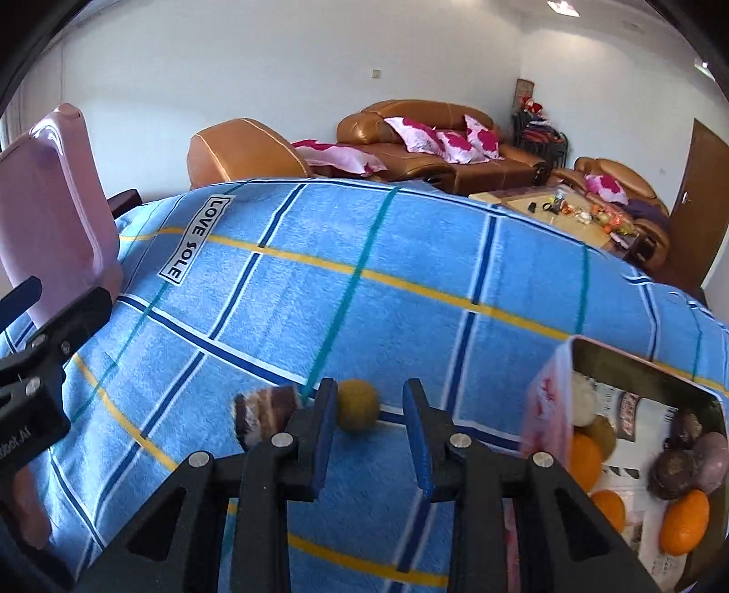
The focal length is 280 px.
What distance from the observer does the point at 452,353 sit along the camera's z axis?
0.16 metres

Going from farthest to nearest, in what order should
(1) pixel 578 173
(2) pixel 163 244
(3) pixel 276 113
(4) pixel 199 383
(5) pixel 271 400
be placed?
(1) pixel 578 173 > (3) pixel 276 113 > (2) pixel 163 244 > (4) pixel 199 383 > (5) pixel 271 400

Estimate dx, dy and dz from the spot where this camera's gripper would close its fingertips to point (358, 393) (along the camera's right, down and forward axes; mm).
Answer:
(-5, 1, 1)

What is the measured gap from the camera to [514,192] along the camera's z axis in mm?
1352

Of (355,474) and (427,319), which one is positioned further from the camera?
(427,319)

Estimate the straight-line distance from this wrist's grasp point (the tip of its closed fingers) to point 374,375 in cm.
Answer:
2.7

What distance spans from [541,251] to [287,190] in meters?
0.21

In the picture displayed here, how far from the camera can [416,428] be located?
0.09 meters

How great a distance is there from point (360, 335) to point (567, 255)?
159 mm

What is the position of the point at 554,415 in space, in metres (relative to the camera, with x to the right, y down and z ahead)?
(0.087, 0.047, 0.103)

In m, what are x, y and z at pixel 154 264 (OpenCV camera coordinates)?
(-0.202, -0.047, 0.207)

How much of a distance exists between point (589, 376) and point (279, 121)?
2.30 metres

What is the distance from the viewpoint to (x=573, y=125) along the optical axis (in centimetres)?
225.7

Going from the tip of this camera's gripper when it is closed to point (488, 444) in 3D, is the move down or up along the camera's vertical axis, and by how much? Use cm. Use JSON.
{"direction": "down", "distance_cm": 3.2}

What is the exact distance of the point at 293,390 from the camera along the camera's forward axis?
118 millimetres

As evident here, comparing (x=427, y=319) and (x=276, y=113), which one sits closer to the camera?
(x=427, y=319)

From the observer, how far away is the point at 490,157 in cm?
215.3

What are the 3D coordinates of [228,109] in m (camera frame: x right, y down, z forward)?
(-0.976, -1.443, 1.398)

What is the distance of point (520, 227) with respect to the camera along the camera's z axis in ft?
0.57

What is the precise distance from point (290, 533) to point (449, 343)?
0.454 feet

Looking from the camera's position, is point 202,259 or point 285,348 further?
point 202,259

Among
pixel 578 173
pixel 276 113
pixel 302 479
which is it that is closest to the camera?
pixel 302 479

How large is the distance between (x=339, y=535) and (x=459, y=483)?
0.07 m

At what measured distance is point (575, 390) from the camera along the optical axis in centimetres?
11.1

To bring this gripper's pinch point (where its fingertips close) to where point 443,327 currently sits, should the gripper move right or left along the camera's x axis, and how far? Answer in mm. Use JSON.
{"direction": "right", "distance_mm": 46}

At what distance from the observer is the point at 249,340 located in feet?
0.56

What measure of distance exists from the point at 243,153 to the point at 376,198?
0.86 m
